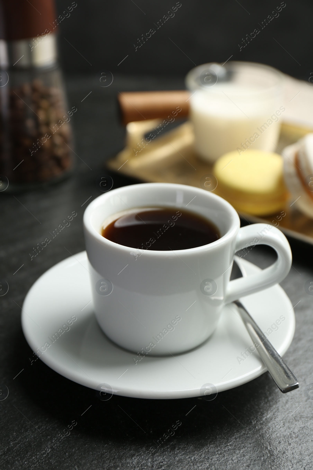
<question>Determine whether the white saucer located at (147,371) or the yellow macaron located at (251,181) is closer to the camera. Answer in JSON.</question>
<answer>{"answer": "white saucer"}</answer>
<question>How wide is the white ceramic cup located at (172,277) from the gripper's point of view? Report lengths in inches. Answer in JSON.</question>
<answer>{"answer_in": 3.3}</answer>
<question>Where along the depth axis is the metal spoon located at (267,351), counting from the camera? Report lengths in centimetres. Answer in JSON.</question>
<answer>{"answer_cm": 32.5}</answer>
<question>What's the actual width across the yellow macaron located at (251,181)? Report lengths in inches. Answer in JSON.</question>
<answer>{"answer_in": 1.9}</answer>
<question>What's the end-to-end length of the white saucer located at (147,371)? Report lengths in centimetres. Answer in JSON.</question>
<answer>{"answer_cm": 12.9}</answer>
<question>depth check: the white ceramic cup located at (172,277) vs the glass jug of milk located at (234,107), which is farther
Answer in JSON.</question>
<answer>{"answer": "glass jug of milk"}</answer>
